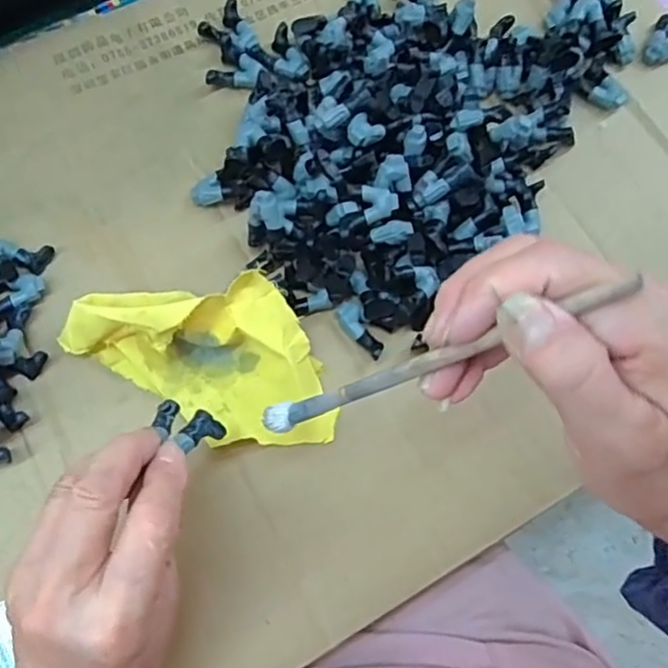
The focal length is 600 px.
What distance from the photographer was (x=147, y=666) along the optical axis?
0.246 metres

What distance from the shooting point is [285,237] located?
375 millimetres

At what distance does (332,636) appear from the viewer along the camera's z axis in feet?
1.097

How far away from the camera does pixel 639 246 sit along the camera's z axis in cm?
42.8

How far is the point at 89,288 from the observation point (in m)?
0.373

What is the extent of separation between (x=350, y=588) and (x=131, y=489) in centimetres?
15.6

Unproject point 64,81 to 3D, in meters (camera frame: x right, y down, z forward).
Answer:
(-0.189, -0.175, 0.409)

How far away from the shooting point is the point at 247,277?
1.113 feet

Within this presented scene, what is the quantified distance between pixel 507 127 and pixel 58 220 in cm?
29.2

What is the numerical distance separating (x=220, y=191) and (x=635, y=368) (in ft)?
0.890

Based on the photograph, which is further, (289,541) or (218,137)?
(218,137)

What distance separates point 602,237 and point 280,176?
0.721ft

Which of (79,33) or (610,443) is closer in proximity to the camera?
(610,443)

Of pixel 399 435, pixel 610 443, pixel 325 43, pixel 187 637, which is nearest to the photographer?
pixel 610 443

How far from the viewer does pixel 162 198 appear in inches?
15.61

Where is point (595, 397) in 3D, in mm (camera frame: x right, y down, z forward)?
(78, 19, 191)

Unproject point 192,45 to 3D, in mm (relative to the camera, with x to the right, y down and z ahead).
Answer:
(-104, -208, 433)

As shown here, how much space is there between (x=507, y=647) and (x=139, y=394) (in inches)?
11.84

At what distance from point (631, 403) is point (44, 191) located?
1.192ft

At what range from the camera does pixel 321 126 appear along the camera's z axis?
1.256ft

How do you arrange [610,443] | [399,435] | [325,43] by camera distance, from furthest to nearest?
[325,43]
[399,435]
[610,443]

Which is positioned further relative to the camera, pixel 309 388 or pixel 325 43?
pixel 325 43

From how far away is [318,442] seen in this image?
1.186ft
